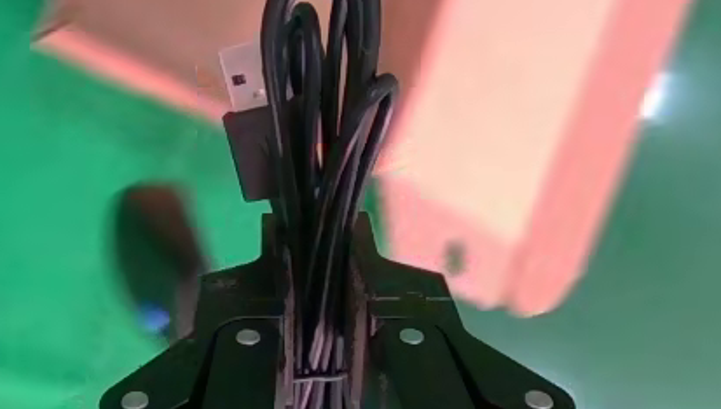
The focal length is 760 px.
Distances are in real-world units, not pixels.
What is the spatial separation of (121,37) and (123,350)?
166 millimetres

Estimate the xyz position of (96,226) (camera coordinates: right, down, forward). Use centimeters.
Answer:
(-13.9, 1.1, 38.6)

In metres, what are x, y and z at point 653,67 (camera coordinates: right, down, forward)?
(0.201, -0.094, 0.558)

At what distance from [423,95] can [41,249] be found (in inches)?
8.73

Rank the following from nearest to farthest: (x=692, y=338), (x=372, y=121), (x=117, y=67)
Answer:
(x=372, y=121), (x=117, y=67), (x=692, y=338)

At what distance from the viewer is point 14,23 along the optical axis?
0.353 meters

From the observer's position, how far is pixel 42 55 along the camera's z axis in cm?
36.2

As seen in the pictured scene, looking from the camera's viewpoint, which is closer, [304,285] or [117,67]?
[304,285]

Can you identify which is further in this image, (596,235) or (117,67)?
(596,235)

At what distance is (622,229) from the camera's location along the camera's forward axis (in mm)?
584

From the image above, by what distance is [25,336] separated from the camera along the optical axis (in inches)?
14.75

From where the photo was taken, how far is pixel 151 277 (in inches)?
15.89

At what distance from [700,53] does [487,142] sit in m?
0.217

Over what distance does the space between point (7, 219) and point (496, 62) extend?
291 millimetres

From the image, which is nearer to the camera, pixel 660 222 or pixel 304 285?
pixel 304 285

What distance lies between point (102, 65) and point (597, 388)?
0.438 m

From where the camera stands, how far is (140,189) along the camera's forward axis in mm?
396

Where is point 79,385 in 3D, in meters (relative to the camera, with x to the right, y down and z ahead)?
(-0.152, 0.098, 0.393)

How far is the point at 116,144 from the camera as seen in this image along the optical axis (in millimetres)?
386

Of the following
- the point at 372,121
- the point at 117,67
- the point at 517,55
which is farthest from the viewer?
the point at 517,55

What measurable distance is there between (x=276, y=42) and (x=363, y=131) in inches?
0.88

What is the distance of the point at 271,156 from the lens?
14.2 cm

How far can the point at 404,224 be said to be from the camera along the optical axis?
47.2 cm
